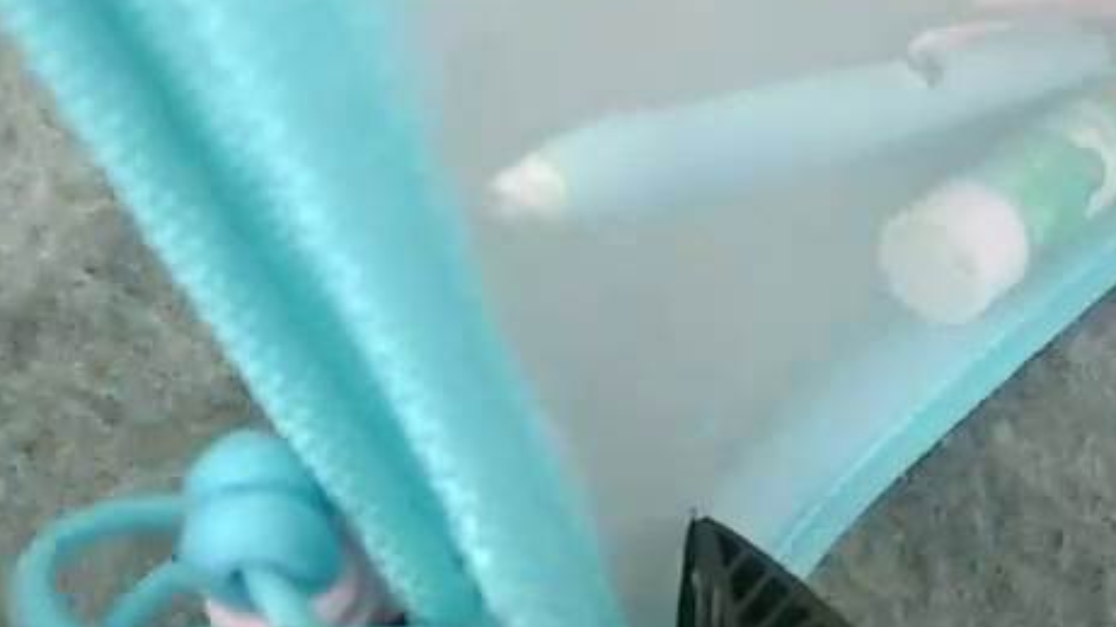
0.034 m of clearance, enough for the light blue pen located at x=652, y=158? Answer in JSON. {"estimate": true}
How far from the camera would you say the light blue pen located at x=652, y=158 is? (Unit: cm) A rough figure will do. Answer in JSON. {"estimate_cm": 18}
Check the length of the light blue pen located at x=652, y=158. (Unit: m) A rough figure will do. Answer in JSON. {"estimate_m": 0.11}
